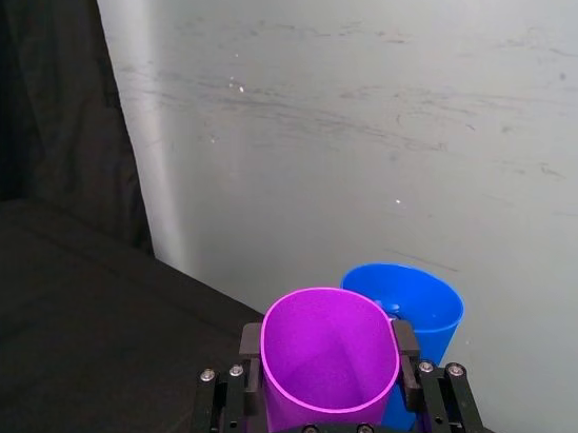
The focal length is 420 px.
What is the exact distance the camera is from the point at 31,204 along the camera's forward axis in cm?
72.1

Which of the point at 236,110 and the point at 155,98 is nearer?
the point at 236,110

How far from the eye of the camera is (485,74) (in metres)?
0.503

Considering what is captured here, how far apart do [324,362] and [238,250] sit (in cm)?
76.0

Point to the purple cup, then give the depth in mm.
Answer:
[329, 354], 175 mm

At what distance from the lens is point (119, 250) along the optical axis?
59.1 centimetres

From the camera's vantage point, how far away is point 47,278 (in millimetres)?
530

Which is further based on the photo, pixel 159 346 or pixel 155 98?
pixel 155 98

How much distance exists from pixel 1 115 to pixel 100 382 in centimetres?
55.2

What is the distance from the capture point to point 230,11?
695 millimetres

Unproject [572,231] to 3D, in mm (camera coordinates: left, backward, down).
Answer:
(-357, -513, 19)

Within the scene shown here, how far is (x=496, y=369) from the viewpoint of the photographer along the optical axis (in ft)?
2.148

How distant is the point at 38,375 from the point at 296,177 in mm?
482

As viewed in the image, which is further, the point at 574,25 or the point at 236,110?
the point at 236,110

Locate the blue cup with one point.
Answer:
[415,304]

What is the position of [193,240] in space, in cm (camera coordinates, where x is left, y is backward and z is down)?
(23.3, -101.7, 5.8)

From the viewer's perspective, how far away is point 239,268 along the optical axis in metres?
0.951

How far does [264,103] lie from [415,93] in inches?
10.69

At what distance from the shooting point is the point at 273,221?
2.698 feet
